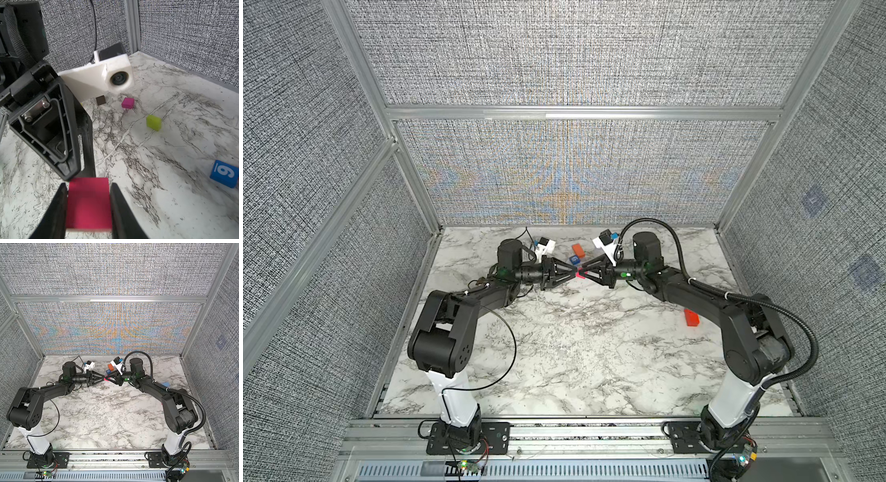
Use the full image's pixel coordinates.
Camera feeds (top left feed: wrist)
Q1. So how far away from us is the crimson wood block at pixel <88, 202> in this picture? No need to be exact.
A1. 90 mm

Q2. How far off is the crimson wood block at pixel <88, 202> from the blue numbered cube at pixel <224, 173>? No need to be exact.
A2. 259 mm

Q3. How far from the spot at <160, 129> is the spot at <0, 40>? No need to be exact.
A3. 347 mm

